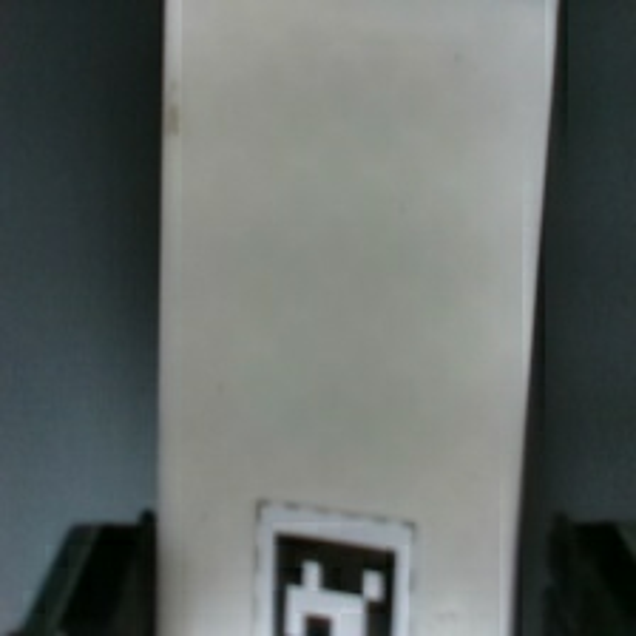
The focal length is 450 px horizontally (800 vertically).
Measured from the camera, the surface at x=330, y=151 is 6.5 centimetres away.
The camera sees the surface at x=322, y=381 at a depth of 6.8 centimetres.
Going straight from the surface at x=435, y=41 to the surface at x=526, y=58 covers 1.3 centimetres.
